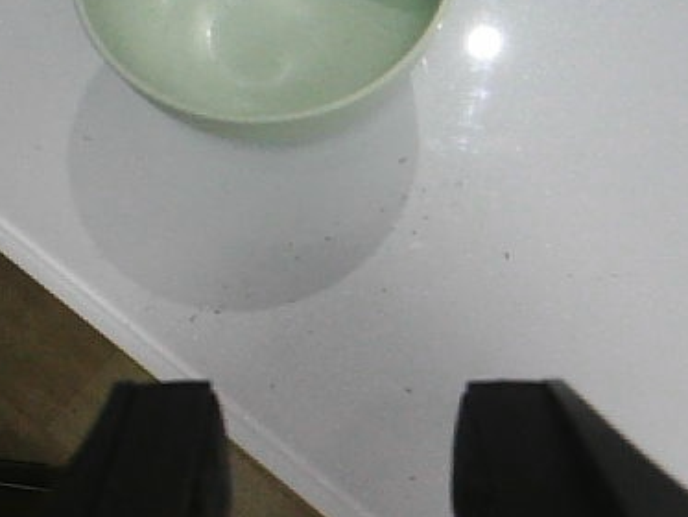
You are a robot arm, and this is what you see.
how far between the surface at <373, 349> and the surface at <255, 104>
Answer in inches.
My estimate is 4.1 inches.
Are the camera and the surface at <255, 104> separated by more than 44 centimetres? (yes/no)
No.
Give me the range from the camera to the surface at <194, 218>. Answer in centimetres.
34.3 centimetres.
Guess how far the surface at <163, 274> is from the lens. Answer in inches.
I'd say 13.2 inches.
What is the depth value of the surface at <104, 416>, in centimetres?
Somewhere near 10.1 centimetres.
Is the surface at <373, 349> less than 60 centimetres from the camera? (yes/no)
Yes.
